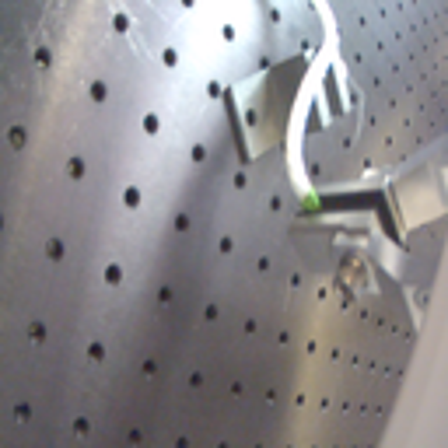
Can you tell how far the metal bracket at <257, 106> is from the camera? 179 millimeters
